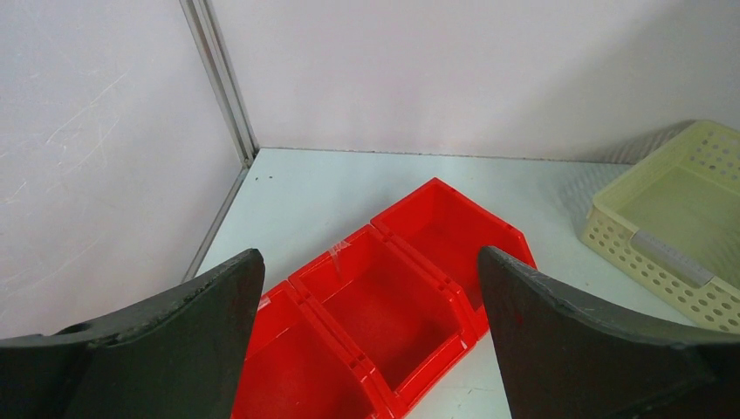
The width across the red compartmented bin at [392, 312] works out to 11.9 cm.
At its longest, the red compartmented bin at [392, 312] measures roughly 17.6 cm.
The z-distance from the camera to the red compartmented bin at [392, 312] is 46.2 cm.
